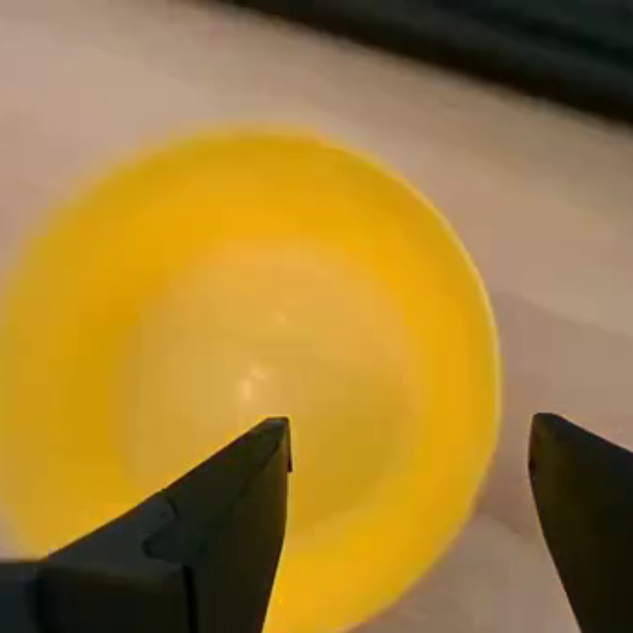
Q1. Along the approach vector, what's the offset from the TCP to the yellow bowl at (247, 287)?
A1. 2.9 in.

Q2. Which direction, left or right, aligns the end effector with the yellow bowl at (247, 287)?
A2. Left.

